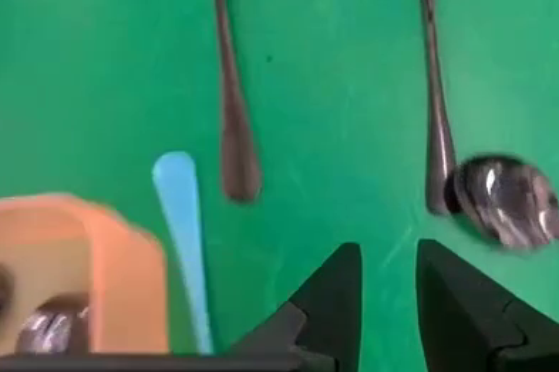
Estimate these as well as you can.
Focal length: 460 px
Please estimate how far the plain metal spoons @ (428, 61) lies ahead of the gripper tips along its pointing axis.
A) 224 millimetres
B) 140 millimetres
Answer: B
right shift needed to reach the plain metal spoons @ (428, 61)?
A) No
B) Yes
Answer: B
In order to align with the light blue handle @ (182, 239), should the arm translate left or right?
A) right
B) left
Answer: B
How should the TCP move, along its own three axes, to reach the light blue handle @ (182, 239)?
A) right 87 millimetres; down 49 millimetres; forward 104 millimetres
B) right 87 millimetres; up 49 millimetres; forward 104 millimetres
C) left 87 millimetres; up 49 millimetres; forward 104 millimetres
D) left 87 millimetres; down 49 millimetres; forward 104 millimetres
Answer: D
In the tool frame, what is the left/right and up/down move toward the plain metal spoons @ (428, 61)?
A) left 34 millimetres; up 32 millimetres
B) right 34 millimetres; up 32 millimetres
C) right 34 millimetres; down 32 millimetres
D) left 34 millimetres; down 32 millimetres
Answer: B
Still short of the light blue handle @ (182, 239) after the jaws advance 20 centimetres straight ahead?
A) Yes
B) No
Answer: B
